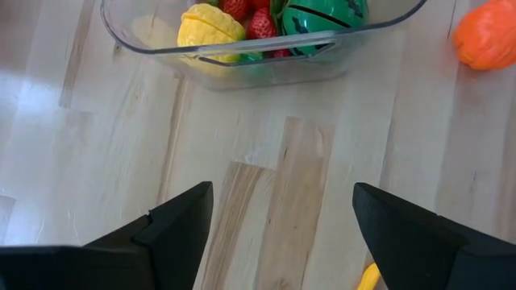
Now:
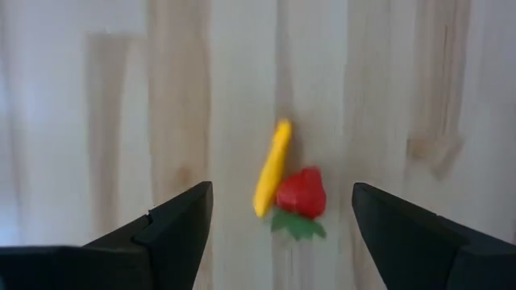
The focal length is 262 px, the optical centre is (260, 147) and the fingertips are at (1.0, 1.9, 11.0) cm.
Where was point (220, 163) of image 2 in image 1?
[317, 277]
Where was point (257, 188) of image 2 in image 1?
out of view
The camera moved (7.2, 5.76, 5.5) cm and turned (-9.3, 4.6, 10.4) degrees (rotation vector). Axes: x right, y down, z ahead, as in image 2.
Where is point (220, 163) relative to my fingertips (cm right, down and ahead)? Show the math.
Same point in image 1: (317, 277)
Lens distortion: small
With the camera's turn undone = (317, 277) rotated by (9.3, -4.6, -10.4) degrees = (310, 217)
Disparity in x = 310 - 220 = 90 px
Pixels from centre = 310 - 260 = 50 px
Depth = (focal length × move right - pixels from centre × move ahead) / disparity = (262 × 7.2 - 50 × 5.5) / 90 = (1886.4 - 275) / 90 = 1611.4 / 90 = 17.9 cm
Right of the camera = (x - centre x) × depth / focal length = (220 - 260) × 17.9 / 262 = -2.7 cm
Down from the camera = (y - centre y) × depth / focal length = (163 - 147) × 17.9 / 262 = 1.1 cm
Offset = (right, down, depth) - fingertips = (-2.7, 1.1, 17.9) - (1.0, 1.9, 11.0) = (-3.7, -0.8, 6.9) cm
If I closed now, would that point be between the fingertips? no
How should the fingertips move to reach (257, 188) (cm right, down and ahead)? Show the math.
Same point in image 1: out of view, so can't triangulate
Estimated depth ≈ 17.8 cm
Right of the camera = (x - centre x) × depth / focal length = (257 - 260) × 17.8 / 262 = -0.2 cm
Down from the camera = (y - centre y) × depth / focal length = (188 - 147) × 17.8 / 262 = 2.8 cm
Offset = (right, down, depth) - fingertips = (-0.2, 2.8, 17.8) - (1.0, 1.9, 11.0) = (-1.2, 0.9, 6.8) cm
If I closed now, would that point be between the fingertips? no
